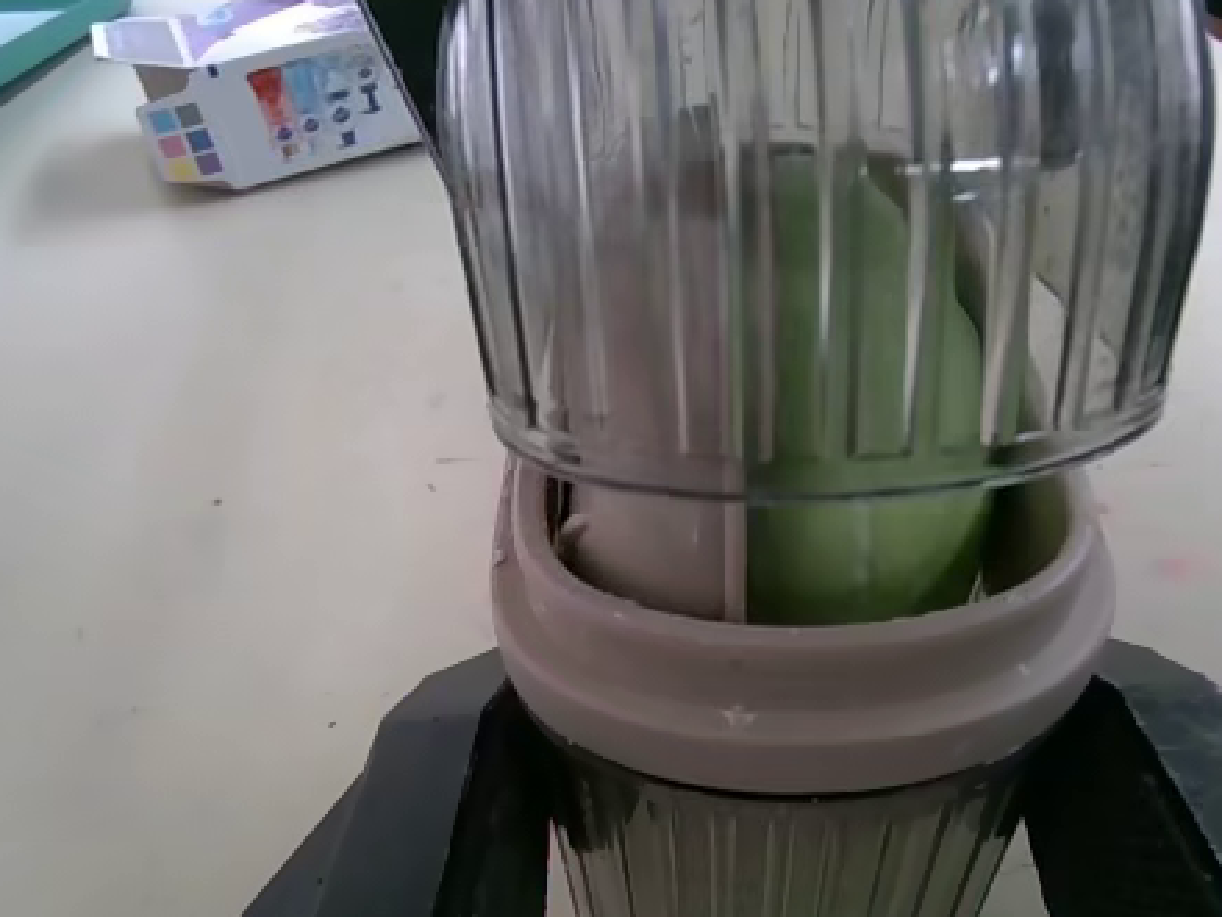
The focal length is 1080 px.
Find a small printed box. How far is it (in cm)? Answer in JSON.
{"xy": [270, 87], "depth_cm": 30.0}
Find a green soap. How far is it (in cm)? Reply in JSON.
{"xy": [870, 559], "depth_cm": 6.5}
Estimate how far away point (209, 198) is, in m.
0.308
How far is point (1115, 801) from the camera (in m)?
0.073
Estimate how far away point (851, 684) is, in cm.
6.4
